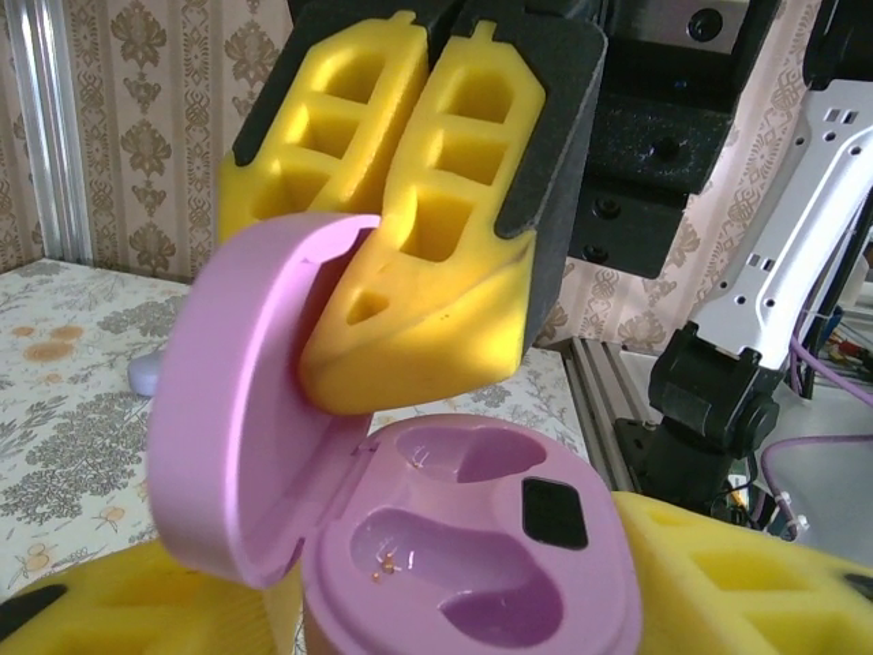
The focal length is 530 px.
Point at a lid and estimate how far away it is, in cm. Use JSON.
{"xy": [277, 280], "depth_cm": 5.5}
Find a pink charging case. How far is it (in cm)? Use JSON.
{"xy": [456, 532], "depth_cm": 6.4}
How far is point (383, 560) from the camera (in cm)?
6.3
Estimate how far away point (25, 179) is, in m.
0.68
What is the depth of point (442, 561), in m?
0.06
